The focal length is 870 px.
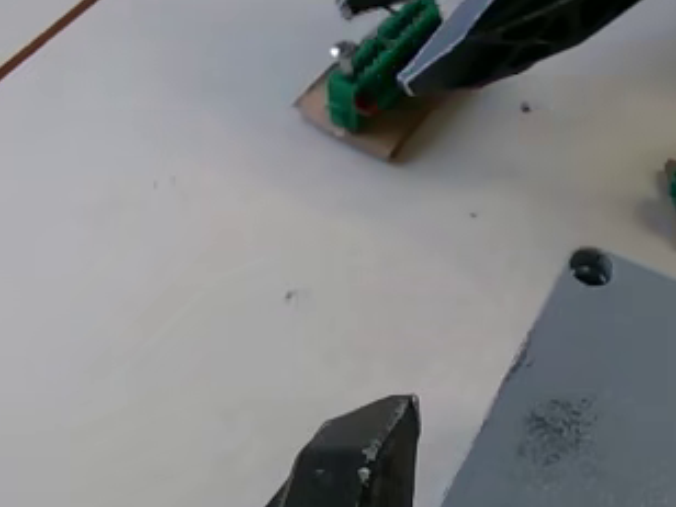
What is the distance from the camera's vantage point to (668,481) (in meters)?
0.125

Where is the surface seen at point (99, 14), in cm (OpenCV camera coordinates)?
(-6.7, -6.7, 27.0)

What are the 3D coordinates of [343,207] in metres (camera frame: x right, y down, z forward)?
(0.002, -0.011, 0.224)

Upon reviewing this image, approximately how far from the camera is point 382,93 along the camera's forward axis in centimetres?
23.1

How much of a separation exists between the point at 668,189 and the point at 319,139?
0.309 ft

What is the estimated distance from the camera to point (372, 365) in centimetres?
19.5

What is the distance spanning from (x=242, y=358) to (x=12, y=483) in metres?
0.052

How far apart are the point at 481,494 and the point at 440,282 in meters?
0.090

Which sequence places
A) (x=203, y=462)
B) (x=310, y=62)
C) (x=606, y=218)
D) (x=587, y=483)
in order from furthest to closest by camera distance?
(x=310, y=62) > (x=606, y=218) > (x=203, y=462) > (x=587, y=483)

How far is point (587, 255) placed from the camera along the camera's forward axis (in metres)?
0.151

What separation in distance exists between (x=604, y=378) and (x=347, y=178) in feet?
0.360

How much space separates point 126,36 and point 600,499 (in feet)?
0.646

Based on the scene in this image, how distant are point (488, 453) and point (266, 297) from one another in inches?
3.58

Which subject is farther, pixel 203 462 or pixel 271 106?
pixel 271 106

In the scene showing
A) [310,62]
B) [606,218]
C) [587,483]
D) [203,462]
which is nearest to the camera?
[587,483]

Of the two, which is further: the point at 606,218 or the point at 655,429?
the point at 606,218

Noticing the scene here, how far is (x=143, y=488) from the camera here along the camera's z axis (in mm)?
179

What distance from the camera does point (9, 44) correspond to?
26.2 cm

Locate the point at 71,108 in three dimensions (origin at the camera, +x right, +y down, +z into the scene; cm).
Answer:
(-6.9, -3.7, 24.7)

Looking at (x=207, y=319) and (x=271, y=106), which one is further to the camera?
(x=271, y=106)

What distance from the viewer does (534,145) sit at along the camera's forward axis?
235mm

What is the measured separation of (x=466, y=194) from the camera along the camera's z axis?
225 mm

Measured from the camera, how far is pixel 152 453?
0.183 m
